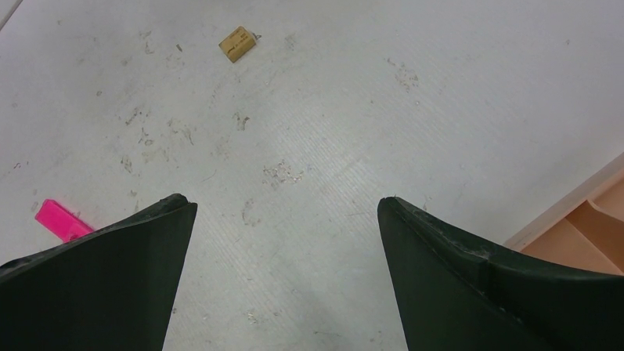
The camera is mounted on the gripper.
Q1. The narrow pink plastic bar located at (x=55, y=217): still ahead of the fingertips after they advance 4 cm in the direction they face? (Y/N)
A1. Y.

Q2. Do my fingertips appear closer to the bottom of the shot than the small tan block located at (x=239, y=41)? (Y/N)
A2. Y.

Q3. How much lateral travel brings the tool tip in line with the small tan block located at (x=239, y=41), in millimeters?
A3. Left: 50 mm.

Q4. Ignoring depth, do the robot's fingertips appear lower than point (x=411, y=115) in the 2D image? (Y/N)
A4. Y.

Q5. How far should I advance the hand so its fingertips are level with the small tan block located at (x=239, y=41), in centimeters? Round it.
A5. 24 cm.

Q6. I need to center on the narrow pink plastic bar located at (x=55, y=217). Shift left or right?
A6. Left.

